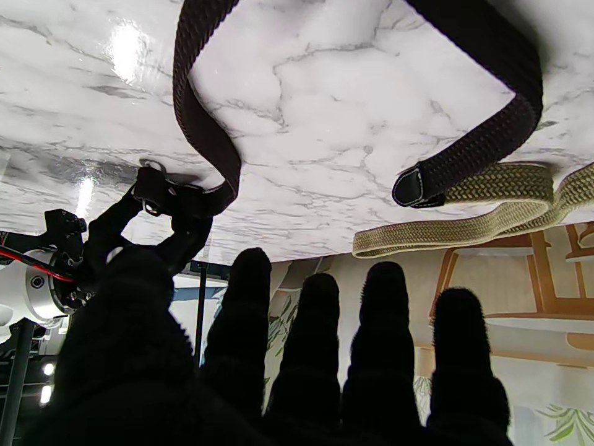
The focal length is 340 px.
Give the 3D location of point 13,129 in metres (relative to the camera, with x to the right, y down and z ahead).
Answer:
(-0.246, -0.081, 0.292)

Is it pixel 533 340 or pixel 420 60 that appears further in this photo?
pixel 533 340

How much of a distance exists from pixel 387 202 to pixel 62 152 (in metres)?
0.353

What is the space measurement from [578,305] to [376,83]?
50.0cm

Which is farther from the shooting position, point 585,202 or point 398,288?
point 585,202

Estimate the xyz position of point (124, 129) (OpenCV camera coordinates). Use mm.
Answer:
(-141, -76, 278)

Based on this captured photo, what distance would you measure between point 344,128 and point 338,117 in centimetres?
1.4

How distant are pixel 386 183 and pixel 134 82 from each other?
241mm

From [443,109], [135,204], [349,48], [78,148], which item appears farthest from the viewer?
[135,204]

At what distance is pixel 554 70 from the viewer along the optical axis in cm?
18.5

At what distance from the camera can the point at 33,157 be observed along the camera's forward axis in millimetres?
350

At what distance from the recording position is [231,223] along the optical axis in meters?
0.562

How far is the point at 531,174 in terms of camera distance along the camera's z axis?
284 mm

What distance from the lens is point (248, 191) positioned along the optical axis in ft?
1.330

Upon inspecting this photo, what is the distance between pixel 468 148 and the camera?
0.820 ft

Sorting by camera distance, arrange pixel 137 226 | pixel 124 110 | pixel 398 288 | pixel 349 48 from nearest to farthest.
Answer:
pixel 398 288, pixel 349 48, pixel 124 110, pixel 137 226

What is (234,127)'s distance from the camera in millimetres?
266

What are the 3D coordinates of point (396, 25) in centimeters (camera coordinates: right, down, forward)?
(4.8, -9.3, 16.4)

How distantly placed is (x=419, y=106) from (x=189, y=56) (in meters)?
0.143

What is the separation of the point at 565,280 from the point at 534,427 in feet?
0.711

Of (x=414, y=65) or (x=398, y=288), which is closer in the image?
(x=398, y=288)

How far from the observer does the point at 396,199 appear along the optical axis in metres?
0.331

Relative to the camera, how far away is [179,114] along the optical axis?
0.231 m
